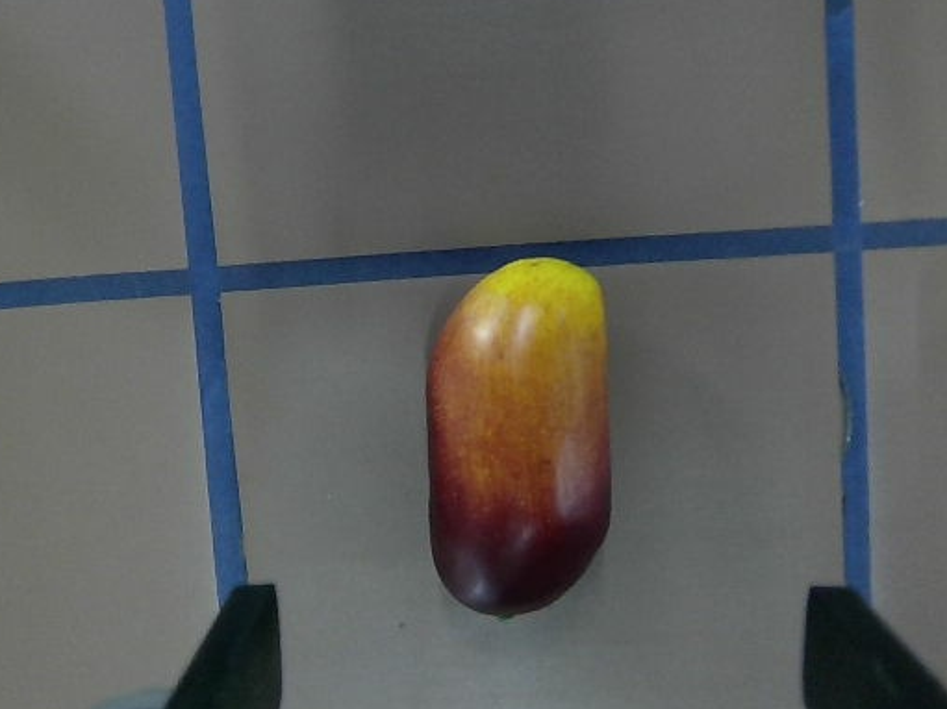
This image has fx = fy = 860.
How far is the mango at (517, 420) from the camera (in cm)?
27.5
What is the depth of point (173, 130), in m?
0.308
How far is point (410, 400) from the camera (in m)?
0.318
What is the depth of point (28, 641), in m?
0.323
